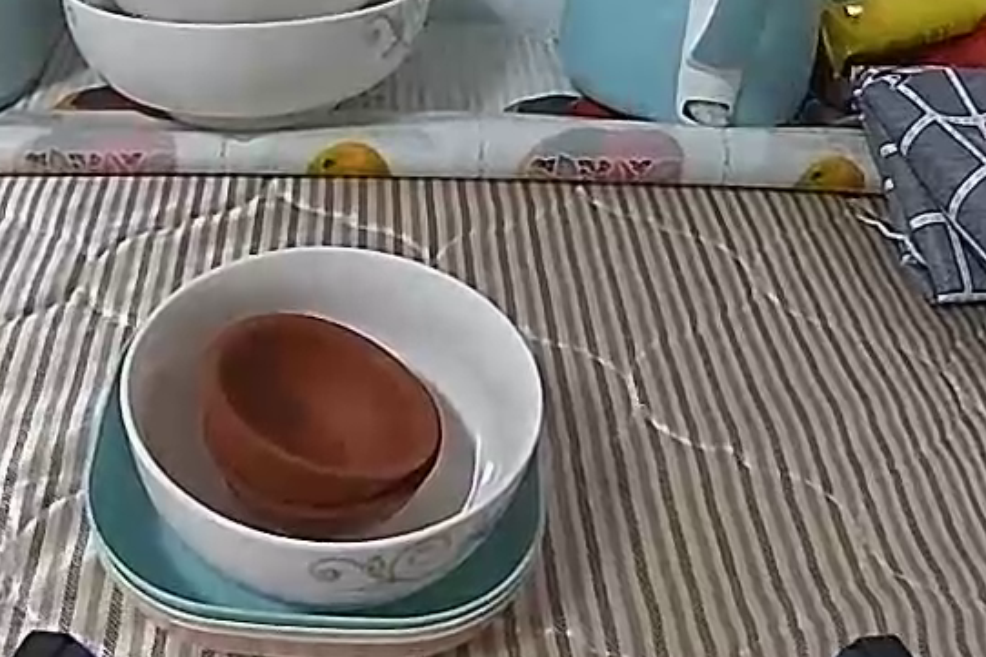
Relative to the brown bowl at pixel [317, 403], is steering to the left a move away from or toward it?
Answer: toward
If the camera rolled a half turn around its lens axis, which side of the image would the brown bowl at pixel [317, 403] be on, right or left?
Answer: right
